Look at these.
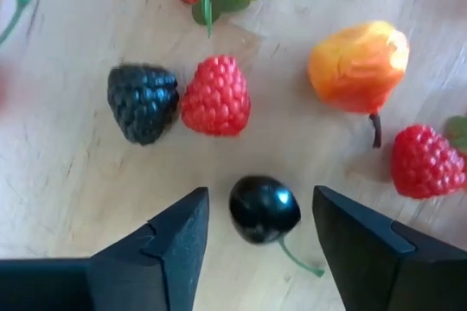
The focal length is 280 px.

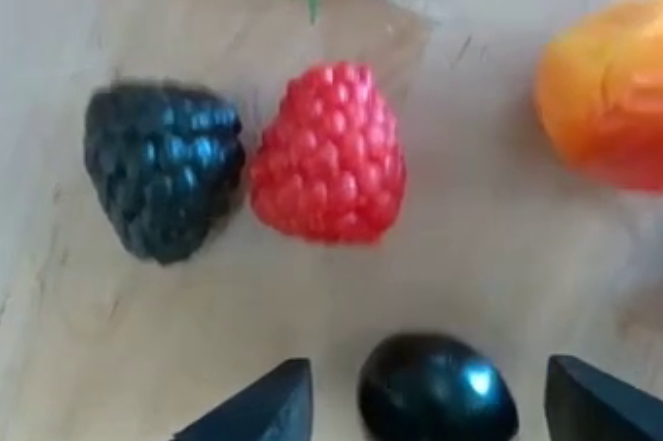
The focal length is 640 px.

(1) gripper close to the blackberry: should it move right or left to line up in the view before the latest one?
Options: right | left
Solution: left
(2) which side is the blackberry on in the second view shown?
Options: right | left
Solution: left
